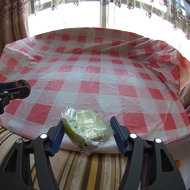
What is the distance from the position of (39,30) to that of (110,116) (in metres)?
0.811

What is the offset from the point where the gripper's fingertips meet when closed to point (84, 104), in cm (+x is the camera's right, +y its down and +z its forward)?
(-1.7, -1.5, 8.5)

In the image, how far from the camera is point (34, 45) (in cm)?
43.4

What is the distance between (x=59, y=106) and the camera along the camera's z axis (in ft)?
0.674

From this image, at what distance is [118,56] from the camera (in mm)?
498

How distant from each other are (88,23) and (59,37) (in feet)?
0.900

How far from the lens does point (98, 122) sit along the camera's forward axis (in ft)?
0.345

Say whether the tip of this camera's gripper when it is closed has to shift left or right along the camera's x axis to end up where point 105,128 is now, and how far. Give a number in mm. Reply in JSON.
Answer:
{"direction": "right", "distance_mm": 19}

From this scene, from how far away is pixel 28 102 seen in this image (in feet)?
0.681

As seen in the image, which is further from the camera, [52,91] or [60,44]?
[60,44]

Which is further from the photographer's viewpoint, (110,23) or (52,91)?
(110,23)

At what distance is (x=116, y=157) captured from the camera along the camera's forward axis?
0.455 ft

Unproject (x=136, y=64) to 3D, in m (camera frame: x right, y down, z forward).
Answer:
(0.231, -0.168, 0.436)

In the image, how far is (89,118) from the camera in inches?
4.29

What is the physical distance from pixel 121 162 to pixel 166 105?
218mm

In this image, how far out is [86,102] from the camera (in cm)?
22.0

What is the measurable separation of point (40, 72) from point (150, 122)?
432 millimetres

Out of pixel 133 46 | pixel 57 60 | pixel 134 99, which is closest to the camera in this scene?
pixel 134 99

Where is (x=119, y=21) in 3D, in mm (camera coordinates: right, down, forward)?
(195, -543, 487)

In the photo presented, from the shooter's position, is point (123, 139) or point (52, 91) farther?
point (52, 91)

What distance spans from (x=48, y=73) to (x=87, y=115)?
29.3 cm

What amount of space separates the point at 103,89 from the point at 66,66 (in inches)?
8.46

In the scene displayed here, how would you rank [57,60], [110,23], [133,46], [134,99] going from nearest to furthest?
[134,99], [57,60], [133,46], [110,23]

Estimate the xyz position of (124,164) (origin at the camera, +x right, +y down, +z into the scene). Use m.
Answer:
(0.058, 0.127, 0.124)

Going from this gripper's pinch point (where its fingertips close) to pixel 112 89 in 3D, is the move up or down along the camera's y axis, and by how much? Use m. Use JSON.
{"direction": "up", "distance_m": 0.054}

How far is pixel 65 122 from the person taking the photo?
95mm

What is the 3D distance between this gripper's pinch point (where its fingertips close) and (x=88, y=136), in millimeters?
49
